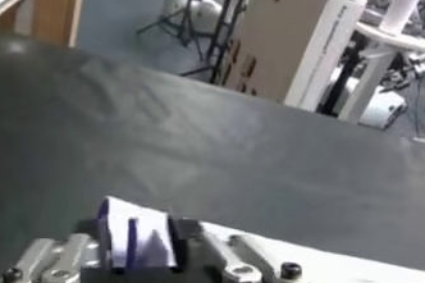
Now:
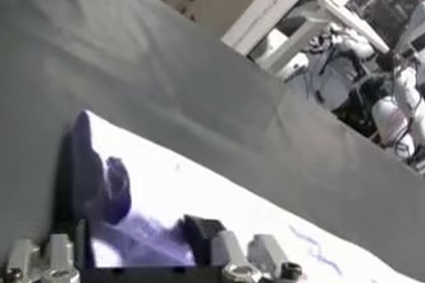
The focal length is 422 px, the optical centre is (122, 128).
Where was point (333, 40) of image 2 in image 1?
[417, 70]
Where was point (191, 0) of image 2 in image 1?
[248, 76]
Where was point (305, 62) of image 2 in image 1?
[400, 101]
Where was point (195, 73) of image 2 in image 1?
[222, 126]
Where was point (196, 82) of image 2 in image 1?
[224, 133]
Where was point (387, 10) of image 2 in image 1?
out of view
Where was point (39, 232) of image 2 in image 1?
hidden
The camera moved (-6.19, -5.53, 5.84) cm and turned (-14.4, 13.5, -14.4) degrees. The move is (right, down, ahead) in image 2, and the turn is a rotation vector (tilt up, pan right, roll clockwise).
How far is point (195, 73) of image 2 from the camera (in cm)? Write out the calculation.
Same point in image 1: (222, 126)
Lens distortion: small
Without the rotation = (222, 126) rotated by (14.4, -13.5, 14.4) degrees = (133, 33)
Shift in x = 133 - 195 = -62 px
Pixels from centre = 133 - 122 = 11 px
Depth = (focal length * move right - pixels from centre * move ahead) / shift = (422 * (-6.19) - 11 * 5.84) / (-62) = (-2612.18 - 64.24) / (-62) = -2676.42 / (-62) = 43.2 cm
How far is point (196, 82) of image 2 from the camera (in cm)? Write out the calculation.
Same point in image 1: (224, 133)
Lens distortion: small
Without the rotation = (224, 133) rotated by (14.4, -13.5, 14.4) degrees = (133, 40)
Shift in x = 133 - 196 = -63 px
Pixels from centre = 133 - 122 = 11 px
Depth = (focal length * move right - pixels from centre * move ahead) / shift = (422 * (-6.19) - 11 * 5.84) / (-63) = (-2612.18 - 64.24) / (-63) = -2676.42 / (-63) = 42.5 cm
